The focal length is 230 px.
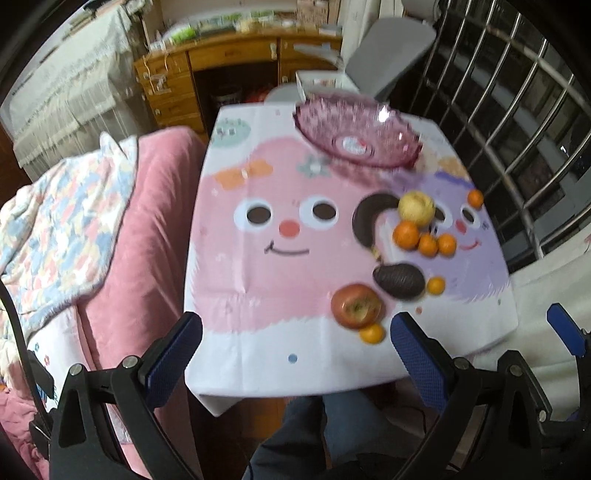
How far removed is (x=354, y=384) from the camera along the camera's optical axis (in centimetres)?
28.0

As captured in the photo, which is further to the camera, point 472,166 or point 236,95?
point 236,95

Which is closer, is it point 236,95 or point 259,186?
point 259,186

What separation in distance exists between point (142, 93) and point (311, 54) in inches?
41.10

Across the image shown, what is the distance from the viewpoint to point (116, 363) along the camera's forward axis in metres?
0.368

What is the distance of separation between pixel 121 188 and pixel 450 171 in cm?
97.1

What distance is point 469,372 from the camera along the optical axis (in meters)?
0.057

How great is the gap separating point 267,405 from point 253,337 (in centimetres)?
78.0

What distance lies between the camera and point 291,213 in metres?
0.388

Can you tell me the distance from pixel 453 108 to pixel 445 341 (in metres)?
0.795

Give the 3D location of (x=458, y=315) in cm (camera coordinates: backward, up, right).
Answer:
(-32.1, -11.9, 29.6)

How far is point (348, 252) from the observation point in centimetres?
36.2

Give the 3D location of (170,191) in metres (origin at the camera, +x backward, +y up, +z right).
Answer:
(-0.594, 0.176, -0.370)

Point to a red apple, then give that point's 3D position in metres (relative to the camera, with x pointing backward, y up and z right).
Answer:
[357,305], at (-0.277, -0.071, 0.080)

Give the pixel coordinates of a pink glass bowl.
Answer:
(358, 133)

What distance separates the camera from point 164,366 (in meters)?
0.071

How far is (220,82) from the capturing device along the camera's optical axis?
1310 millimetres

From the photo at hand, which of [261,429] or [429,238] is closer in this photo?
[429,238]

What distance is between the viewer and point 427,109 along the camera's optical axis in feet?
2.336
